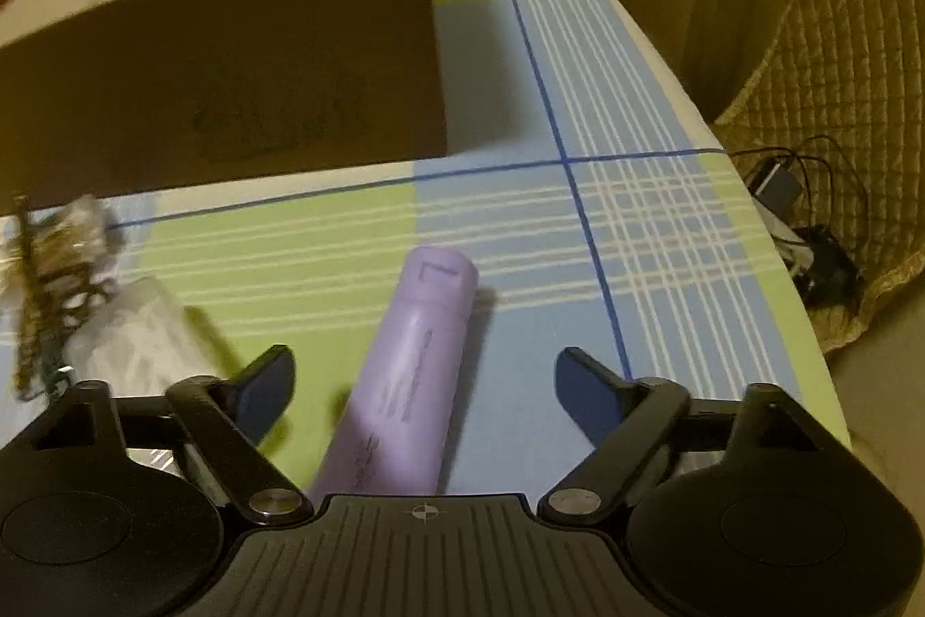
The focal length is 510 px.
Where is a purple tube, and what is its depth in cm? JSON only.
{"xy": [385, 448], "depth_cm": 15.7}
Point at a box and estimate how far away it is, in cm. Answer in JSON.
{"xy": [245, 26], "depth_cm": 19.0}
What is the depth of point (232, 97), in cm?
22.0
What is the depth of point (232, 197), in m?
0.261
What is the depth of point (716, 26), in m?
0.677
